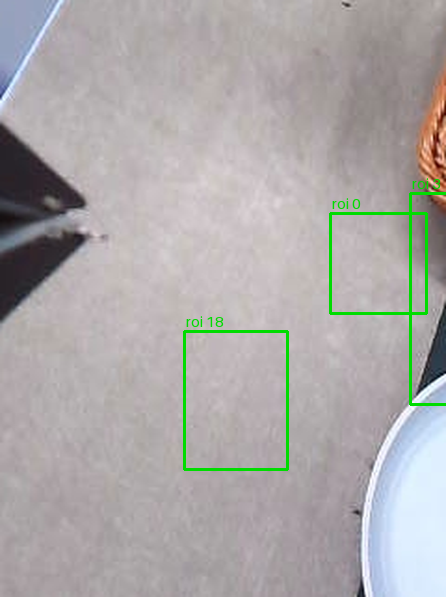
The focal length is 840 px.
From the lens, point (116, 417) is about 41.1 cm away.
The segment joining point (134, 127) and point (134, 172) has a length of 2.6 cm.
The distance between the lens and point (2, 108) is 43.5 cm.
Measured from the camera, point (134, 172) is 44.4 cm away.
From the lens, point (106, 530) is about 39.8 cm away.
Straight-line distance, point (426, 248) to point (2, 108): 24.7 cm.
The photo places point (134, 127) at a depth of 45.0 cm.
